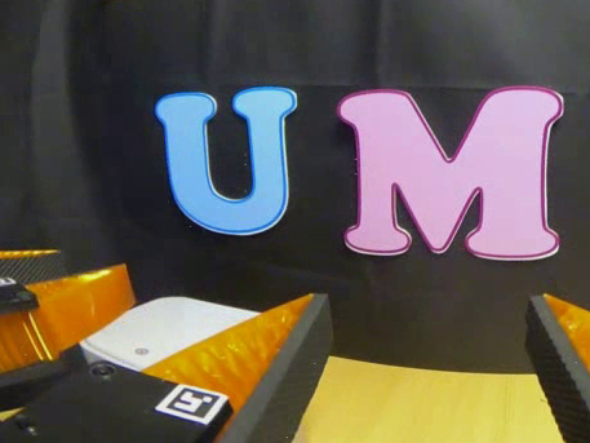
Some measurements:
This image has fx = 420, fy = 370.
- Next, the distance between the spot at pixel (75, 199) and the spot at pixel (389, 111). (Unit: cm) A rough figure will do. Digits only.
= 73
- Which one is less deep in the scene, the spot at pixel (245, 114) or the spot at pixel (389, 111)?
= spot at pixel (389, 111)
- Estimate depth: the spot at pixel (264, 331). (Unit: cm) A rough figure will do. Digits only.
= 14
- Which one is closer up, the spot at pixel (145, 199) or the spot at pixel (346, 198)?
= spot at pixel (346, 198)
- How far away does the spot at pixel (550, 283) sit from the point where this was shot (cm)? A rough figure will do. Digits only.
= 60
